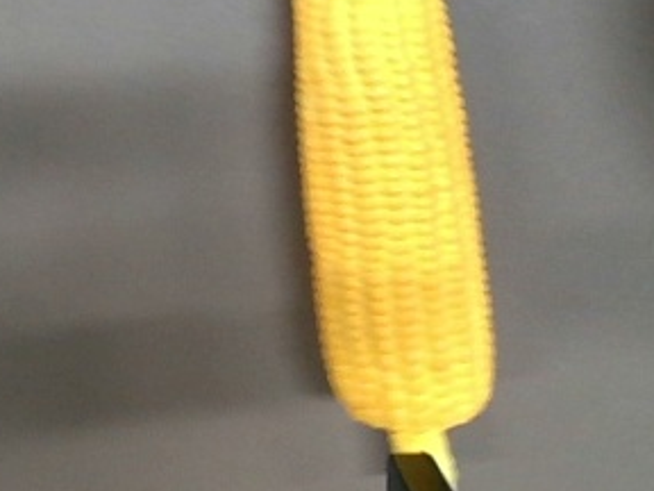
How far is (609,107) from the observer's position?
11.44 inches

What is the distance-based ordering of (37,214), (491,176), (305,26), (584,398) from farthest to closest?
1. (584,398)
2. (491,176)
3. (37,214)
4. (305,26)

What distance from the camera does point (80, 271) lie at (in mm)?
274

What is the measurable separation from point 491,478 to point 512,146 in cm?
11.3

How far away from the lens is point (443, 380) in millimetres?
268

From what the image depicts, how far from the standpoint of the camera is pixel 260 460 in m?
0.301

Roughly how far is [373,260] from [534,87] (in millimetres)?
80

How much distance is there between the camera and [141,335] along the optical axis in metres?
0.283

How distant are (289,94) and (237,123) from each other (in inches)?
0.74

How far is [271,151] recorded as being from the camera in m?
0.276

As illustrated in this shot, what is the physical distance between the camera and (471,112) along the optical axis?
0.283m

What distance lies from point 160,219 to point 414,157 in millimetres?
82

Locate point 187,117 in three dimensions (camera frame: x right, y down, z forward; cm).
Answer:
(-4.3, -4.0, 26.8)

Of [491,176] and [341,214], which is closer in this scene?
[341,214]

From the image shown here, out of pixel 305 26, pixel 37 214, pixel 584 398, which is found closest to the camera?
pixel 305 26

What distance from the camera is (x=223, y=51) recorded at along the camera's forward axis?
264 millimetres

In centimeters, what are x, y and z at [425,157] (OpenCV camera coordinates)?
(2.7, -2.5, 25.1)

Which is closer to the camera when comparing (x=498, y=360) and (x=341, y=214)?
(x=341, y=214)

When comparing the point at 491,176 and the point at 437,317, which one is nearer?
the point at 437,317

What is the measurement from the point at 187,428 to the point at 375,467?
2.55 inches

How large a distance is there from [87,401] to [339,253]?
0.324 ft

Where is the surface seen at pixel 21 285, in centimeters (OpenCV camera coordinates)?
(-9.7, 1.3, 27.2)

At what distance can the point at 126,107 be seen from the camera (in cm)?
26.4
